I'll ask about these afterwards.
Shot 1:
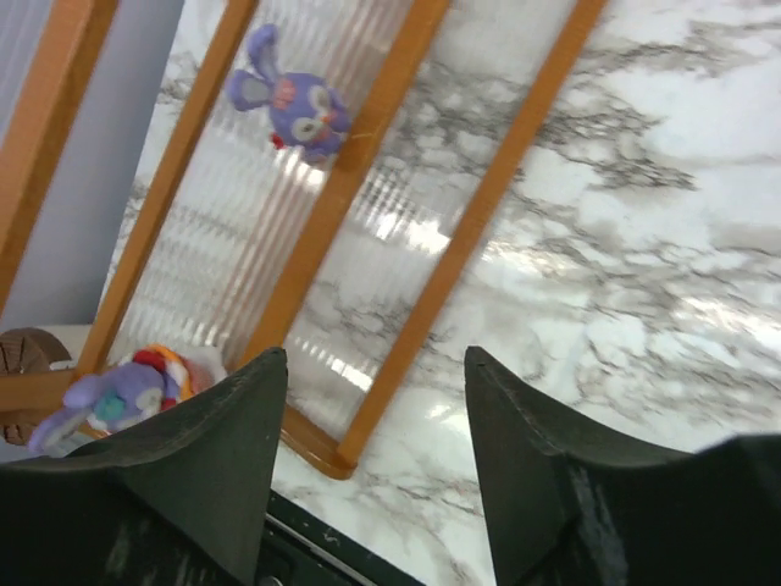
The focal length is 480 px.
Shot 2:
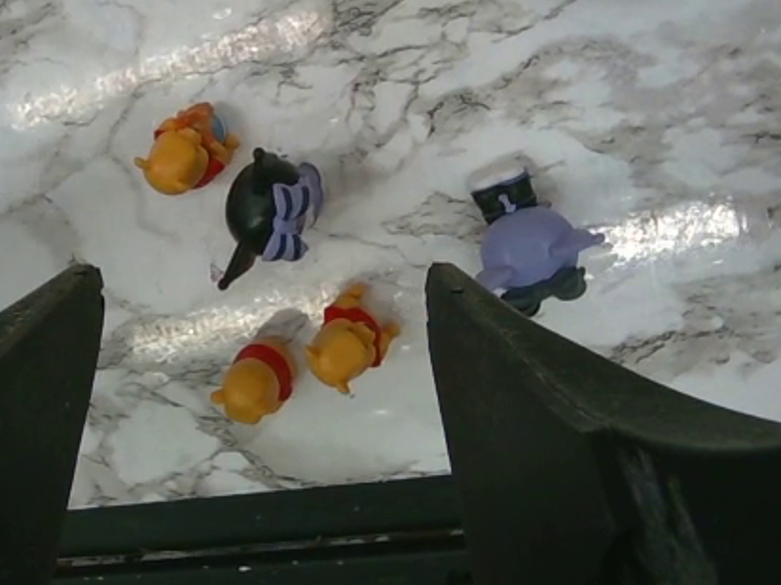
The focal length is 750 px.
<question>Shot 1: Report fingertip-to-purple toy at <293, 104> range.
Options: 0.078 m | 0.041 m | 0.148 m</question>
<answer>0.148 m</answer>
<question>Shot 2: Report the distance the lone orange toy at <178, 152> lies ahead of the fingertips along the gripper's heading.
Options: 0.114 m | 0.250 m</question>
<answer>0.114 m</answer>
